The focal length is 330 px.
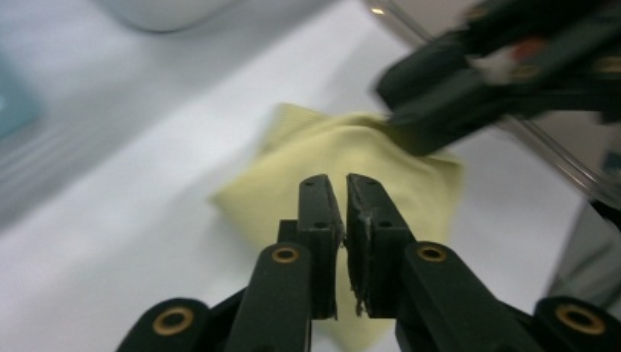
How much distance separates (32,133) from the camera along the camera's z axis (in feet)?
0.445

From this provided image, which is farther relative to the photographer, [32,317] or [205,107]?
[205,107]

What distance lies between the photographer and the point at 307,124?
0.537 feet

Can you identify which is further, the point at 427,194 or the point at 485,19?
the point at 427,194

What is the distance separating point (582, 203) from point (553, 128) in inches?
1.95

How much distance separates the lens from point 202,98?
16.1 centimetres

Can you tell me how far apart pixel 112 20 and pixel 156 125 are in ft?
0.200

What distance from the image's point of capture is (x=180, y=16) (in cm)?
15.7

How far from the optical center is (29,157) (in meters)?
0.132

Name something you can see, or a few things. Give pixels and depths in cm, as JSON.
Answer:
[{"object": "cloth", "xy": [293, 162], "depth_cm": 13.8}]

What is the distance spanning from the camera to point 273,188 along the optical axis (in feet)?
0.442

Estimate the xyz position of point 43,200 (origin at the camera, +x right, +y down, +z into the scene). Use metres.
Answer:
(-0.105, 0.010, 0.129)

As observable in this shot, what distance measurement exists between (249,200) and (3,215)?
0.092 m

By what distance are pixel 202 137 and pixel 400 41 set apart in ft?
0.452

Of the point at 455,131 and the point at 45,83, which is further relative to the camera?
the point at 45,83

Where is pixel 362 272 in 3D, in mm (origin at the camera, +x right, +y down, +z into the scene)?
(12, 23, 78)

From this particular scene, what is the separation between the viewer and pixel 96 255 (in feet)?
0.419

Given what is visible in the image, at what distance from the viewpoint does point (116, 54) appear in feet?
0.515
